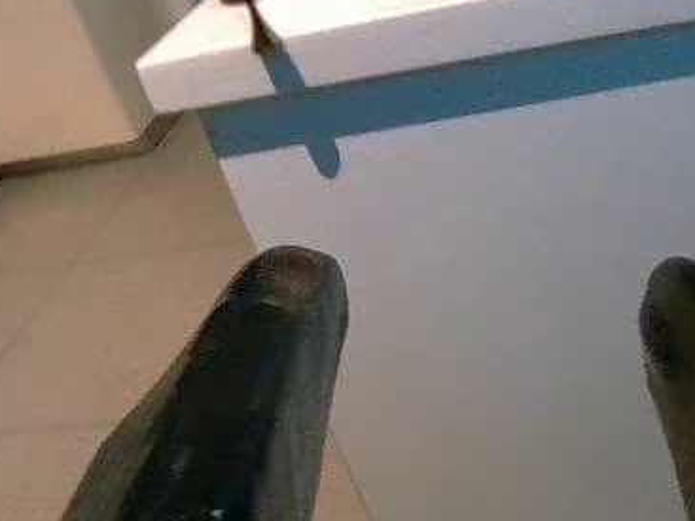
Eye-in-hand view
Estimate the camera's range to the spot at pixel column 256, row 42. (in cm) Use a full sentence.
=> The z-distance from the camera to the spot at pixel column 256, row 42 is 44.1cm.
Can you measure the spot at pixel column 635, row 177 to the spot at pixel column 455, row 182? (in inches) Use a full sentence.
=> Between the spot at pixel column 635, row 177 and the spot at pixel column 455, row 182, the distance is 4.5in.
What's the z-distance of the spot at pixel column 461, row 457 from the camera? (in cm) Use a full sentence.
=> The spot at pixel column 461, row 457 appears at a camera distance of 65.2cm.
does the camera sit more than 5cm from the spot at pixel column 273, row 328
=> Yes
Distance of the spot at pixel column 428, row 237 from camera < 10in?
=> No
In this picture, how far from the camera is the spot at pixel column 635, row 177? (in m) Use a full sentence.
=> Measured from the camera, the spot at pixel column 635, row 177 is 0.462m away.
